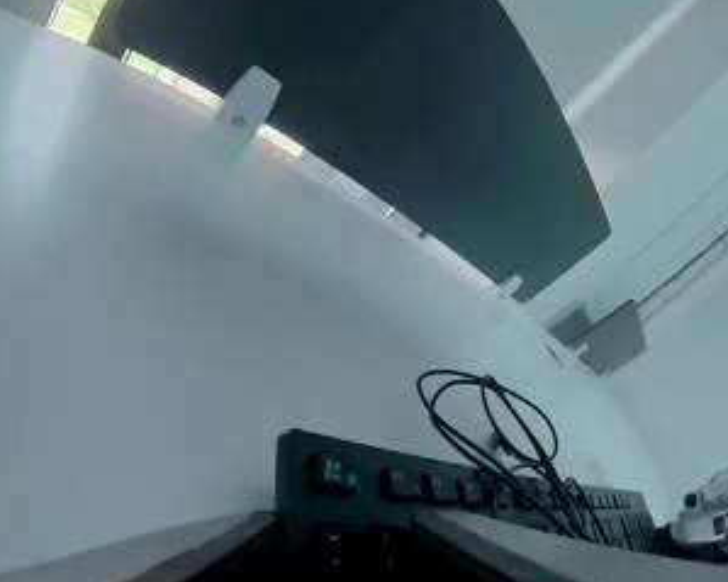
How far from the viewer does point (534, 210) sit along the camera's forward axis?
537 millimetres

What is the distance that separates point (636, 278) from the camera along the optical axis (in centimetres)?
118.1

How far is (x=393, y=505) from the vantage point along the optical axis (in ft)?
0.323

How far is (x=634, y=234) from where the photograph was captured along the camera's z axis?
0.911 m

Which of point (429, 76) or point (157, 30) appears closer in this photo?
point (157, 30)

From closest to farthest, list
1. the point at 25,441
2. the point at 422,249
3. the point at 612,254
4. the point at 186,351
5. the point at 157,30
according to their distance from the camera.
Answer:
1. the point at 25,441
2. the point at 186,351
3. the point at 157,30
4. the point at 422,249
5. the point at 612,254

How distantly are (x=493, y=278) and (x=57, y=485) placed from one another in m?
0.658

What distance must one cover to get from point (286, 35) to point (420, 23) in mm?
119

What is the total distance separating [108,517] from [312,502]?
5.5 cm

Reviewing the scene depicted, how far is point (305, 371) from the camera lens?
0.166m

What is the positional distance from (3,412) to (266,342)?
0.106 meters

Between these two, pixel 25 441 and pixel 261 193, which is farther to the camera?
pixel 261 193

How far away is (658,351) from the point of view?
1.528 m

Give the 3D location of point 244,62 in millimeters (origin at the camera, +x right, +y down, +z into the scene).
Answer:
(-98, -199, 285)

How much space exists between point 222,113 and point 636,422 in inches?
81.30

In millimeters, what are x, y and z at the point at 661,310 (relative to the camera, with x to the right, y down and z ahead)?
(1275, 51, 1362)

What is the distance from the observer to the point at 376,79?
333 mm

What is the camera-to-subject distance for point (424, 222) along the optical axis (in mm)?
493

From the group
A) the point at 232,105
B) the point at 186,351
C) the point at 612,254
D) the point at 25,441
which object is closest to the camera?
the point at 25,441

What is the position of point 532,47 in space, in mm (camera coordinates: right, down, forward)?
(322, -472, 626)

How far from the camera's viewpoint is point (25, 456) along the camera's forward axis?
0.064 metres

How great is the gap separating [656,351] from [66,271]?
2113 millimetres

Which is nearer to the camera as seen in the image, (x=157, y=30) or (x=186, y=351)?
(x=186, y=351)
